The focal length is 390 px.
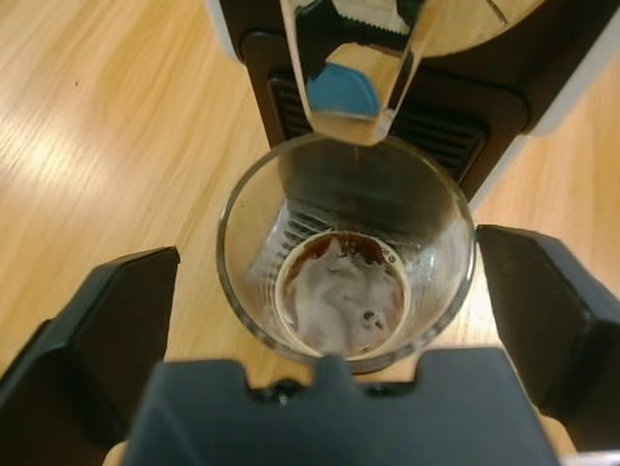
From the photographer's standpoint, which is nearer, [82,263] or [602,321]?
[602,321]

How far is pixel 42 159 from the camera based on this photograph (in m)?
0.258

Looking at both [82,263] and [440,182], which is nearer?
[440,182]

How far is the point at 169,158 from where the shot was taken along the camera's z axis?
0.253 m

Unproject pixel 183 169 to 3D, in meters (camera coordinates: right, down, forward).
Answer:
(-0.078, -0.039, 0.249)

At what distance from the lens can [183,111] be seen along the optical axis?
267 mm

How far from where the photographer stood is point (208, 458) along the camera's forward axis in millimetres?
44

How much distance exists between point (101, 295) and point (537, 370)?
0.321ft

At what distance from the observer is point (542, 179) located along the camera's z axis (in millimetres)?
233

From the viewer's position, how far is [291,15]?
0.069m

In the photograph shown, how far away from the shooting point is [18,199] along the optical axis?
247 millimetres

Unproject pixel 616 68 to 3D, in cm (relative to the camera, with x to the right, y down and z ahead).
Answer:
(20.8, -11.1, 26.3)

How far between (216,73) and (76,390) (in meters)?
0.246

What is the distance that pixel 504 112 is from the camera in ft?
0.350

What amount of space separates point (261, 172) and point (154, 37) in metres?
0.233

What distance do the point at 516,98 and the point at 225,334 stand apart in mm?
169

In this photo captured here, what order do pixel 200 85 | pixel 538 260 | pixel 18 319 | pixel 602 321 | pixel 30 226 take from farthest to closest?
pixel 200 85 > pixel 30 226 > pixel 18 319 > pixel 538 260 > pixel 602 321
